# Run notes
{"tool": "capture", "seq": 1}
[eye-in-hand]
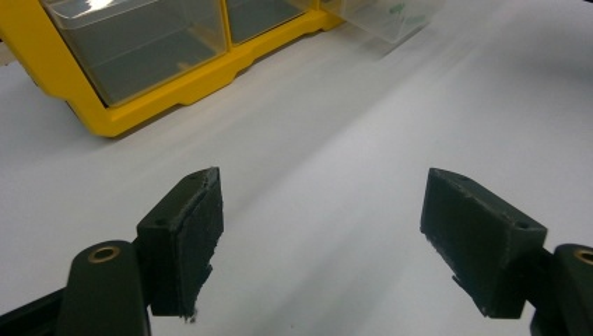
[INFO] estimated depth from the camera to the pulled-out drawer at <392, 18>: 12in
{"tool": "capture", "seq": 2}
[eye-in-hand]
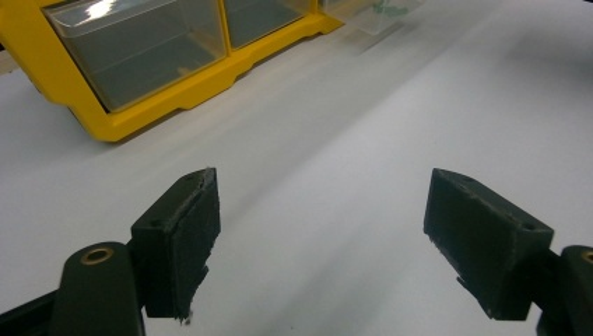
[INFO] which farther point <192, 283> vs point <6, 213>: point <6, 213>
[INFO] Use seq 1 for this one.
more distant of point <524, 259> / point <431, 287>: point <431, 287>
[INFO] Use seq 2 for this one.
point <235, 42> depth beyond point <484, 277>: 8in
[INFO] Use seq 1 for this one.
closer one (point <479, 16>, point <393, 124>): point <393, 124>
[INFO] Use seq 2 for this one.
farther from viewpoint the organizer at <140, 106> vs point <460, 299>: the organizer at <140, 106>
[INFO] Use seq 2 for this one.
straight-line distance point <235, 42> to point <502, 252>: 11in
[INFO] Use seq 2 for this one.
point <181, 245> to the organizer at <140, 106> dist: 8in
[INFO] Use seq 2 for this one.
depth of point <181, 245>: 3in
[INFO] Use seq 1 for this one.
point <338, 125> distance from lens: 10in
